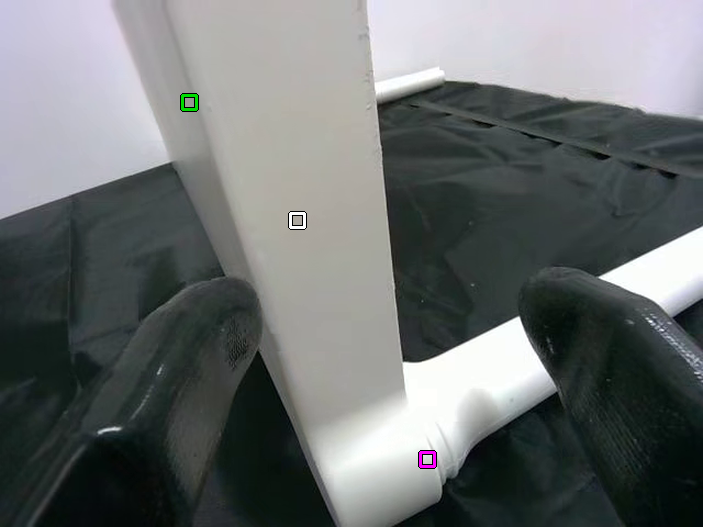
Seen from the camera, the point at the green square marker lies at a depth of 9 cm.
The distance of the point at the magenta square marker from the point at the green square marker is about 13 cm.
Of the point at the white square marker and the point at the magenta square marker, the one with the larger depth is the point at the magenta square marker.
